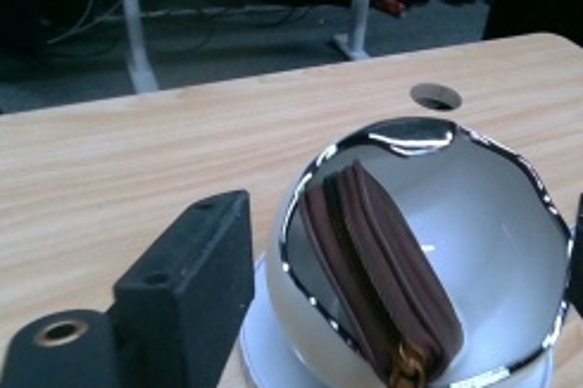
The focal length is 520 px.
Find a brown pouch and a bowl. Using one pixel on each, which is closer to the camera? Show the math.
Brown pouch: pixel (374, 263), depth ≈ 16.4 cm
Bowl: pixel (465, 186), depth ≈ 26.7 cm
Depths: 16.4 < 26.7
Closer: brown pouch
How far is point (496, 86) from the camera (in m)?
0.524
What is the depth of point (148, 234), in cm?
31.8
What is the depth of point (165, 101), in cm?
42.9
